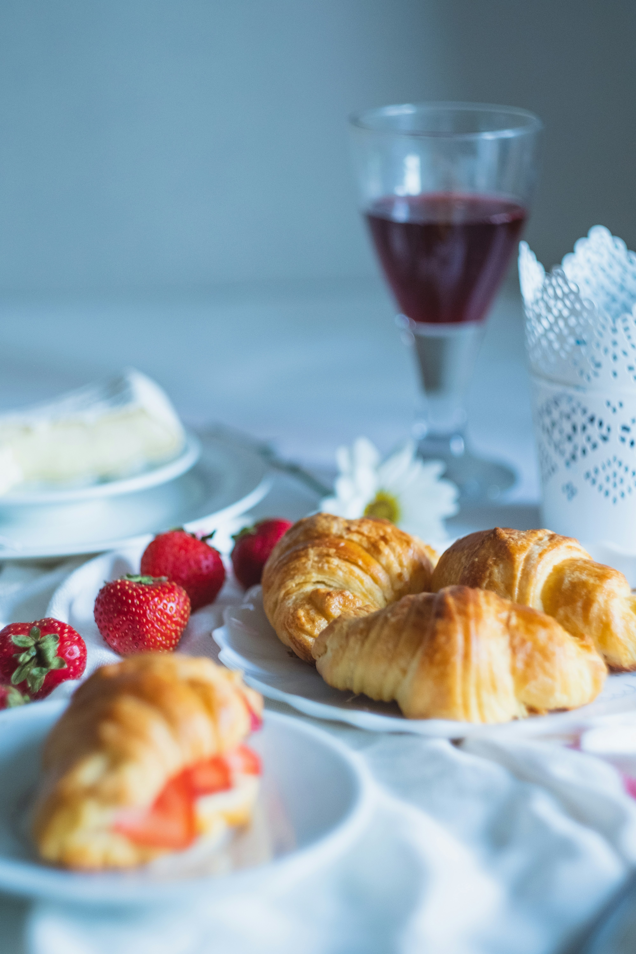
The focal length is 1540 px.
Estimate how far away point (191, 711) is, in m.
0.398
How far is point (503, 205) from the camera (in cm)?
67.7
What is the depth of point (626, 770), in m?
0.445
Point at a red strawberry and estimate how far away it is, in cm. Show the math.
Location: (141, 613)
Endpoints: (95, 615), (189, 611)
Apparent size = sqrt((189 - 95)**2 + (615 - 611)**2) = 94 px
Actual size ~ 3.0 cm
Distance from the camera = focal length * actual size / apparent size = 1540 * 3.0 / 94 = 49.1 cm
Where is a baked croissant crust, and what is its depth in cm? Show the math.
Location: (461, 658)
Endpoints: (316, 647), (605, 670)
Apparent size = sqrt((605 - 316)**2 + (670 - 647)**2) = 290 px
Actual size ~ 8.4 cm
Distance from the camera = focal length * actual size / apparent size = 1540 * 8.4 / 290 = 44.6 cm
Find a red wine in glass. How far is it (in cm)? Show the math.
Location: (444, 251)
Endpoints: (379, 257), (515, 247)
Apparent size = sqrt((515 - 379)**2 + (257 - 247)**2) = 136 px
Actual size ~ 5.9 cm
Distance from the camera = focal length * actual size / apparent size = 1540 * 5.9 / 136 = 66.8 cm
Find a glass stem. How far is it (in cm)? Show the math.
Location: (442, 380)
Endpoints: (442, 324), (443, 455)
Apparent size = sqrt((443 - 442)**2 + (455 - 324)**2) = 131 px
Actual size ~ 5.9 cm
Distance from the camera = focal length * actual size / apparent size = 1540 * 5.9 / 131 = 69.4 cm
